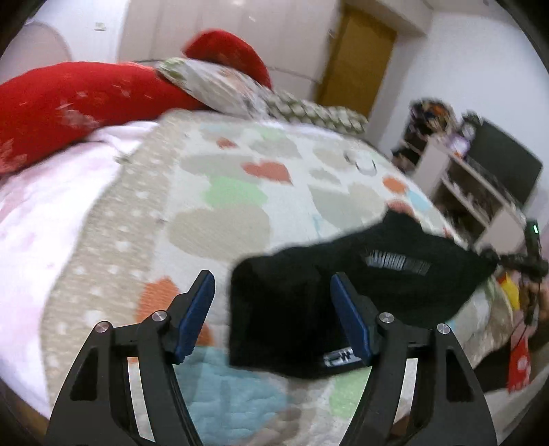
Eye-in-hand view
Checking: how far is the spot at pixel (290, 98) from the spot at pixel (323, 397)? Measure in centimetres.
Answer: 80.8 centimetres.
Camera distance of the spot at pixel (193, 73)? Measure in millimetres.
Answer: 503 millimetres.
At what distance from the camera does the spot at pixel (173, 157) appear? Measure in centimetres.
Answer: 34.8 centimetres.
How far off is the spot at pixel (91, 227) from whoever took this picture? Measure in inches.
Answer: 7.1 inches.
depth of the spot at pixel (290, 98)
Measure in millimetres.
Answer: 670 millimetres.
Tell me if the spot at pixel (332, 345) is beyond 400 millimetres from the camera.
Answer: No.
